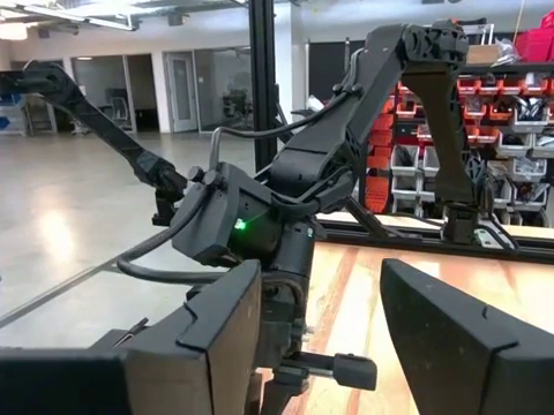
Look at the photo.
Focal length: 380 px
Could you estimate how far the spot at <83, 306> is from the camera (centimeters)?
208.6 centimeters
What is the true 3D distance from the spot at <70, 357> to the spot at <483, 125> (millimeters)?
2350 millimeters
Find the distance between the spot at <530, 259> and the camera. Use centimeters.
61.2 centimeters
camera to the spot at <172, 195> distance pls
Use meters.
0.827 meters
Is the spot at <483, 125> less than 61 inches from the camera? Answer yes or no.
no
